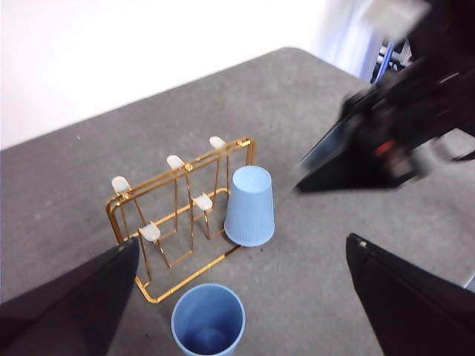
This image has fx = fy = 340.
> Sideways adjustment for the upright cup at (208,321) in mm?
47 mm to the left.
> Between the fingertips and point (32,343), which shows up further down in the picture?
Point (32,343).
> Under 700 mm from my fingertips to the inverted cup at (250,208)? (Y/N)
Y.
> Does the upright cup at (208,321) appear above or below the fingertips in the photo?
Below.
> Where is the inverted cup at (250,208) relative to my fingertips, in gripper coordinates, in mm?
11 mm to the right, then 142 mm down, then 329 mm forward.
